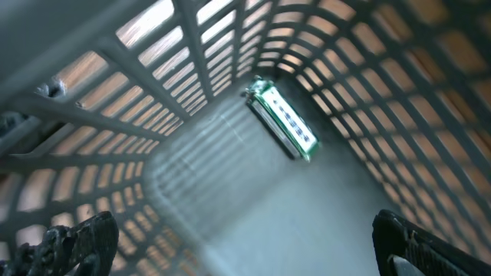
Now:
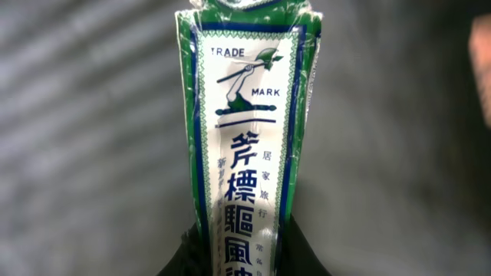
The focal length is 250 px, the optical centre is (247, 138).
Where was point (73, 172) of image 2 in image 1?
[215, 131]
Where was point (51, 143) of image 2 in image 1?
[208, 124]
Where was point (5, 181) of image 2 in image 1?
[195, 139]
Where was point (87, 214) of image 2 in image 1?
[220, 144]
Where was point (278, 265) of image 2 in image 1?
on the gripper
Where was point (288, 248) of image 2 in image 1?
on the gripper
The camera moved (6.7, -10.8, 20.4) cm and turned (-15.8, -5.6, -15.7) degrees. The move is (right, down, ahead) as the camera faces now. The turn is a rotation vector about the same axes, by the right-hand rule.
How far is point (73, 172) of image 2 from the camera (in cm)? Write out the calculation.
Match in image 1: (215, 131)
Lens distortion: small
Without the rotation = (215, 131) rotated by (15.8, 5.6, 15.7) degrees = (251, 55)
Parallax in x = 251 − 73 = 178 px
Pixels from centre = 251 − 247 = 4 px
Depth = (focal length × move right − pixels from centre × move ahead) ÷ parallax = (250 × 6.7 − 4 × 20.4) ÷ 178 = (1675 − 81.6) ÷ 178 = 1593.4 ÷ 178 = 9.0 cm
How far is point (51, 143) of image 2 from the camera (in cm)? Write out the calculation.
Match in image 1: (208, 124)
Lens distortion: small
Without the rotation = (208, 124) rotated by (15.8, 5.6, 15.7) degrees = (246, 46)
Parallax in x = 246 − 51 = 195 px
Pixels from centre = 246 − 247 = -1 px
Depth = (focal length × move right − pixels from centre × move ahead) ÷ parallax = (250 × 6.7 − (-1) × 20.4) ÷ 195 = (1675 − (-20.4)) ÷ 195 = 1695.4 ÷ 195 = 8.7 cm
